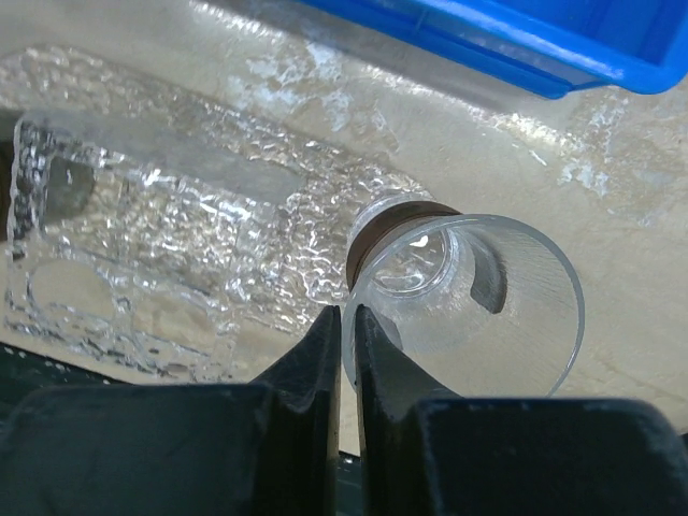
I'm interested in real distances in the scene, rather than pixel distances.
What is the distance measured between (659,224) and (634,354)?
0.08m

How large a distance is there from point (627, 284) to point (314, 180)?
19.7 centimetres

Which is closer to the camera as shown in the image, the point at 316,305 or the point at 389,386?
the point at 389,386

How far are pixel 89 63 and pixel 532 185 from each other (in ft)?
0.83

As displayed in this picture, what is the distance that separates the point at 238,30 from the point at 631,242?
0.25 metres

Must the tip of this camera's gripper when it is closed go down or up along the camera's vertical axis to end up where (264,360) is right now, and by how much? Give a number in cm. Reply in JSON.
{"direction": "down", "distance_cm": 4.5}

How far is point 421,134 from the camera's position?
0.761 feet

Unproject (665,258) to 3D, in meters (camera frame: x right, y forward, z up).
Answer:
(0.186, 0.247, 0.004)

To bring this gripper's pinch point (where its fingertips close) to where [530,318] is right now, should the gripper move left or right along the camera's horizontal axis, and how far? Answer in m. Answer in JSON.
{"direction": "right", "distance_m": 0.072}

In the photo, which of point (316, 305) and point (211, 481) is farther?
point (316, 305)

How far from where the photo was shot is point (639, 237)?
9.62 inches

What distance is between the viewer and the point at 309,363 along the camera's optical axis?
9.2 centimetres

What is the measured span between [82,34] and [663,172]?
32.6 centimetres

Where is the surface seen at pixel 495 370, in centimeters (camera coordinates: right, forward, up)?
(5.7, 16.8, -4.2)

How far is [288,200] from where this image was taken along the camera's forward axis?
0.801ft

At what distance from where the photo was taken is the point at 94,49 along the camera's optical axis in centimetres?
22.5

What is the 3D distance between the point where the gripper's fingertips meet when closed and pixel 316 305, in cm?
11.6

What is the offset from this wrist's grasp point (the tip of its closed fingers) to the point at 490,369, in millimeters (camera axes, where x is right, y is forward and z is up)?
(57, 19, -24)

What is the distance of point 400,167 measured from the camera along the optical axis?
0.24 m

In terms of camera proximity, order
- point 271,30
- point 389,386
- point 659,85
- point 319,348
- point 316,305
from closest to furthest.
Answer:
1. point 389,386
2. point 319,348
3. point 659,85
4. point 271,30
5. point 316,305

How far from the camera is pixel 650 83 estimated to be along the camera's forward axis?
0.14m

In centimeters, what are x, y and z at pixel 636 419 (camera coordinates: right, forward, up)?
(2.2, 3.2, -1.2)

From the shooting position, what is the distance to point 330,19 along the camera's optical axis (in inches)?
8.55

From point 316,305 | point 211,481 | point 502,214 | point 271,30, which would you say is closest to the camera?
point 211,481

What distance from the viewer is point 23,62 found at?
227 mm

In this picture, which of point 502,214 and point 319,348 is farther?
point 502,214

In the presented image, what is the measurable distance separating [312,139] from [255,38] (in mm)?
59
